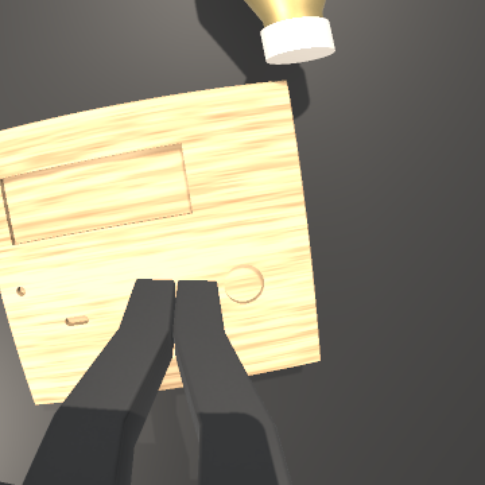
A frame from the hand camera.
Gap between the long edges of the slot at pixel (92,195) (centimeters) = 3.0 cm
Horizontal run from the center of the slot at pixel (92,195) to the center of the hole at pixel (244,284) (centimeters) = 7.6 cm
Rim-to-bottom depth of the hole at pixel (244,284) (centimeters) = 0.4 cm
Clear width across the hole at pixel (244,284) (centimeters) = 1.8 cm
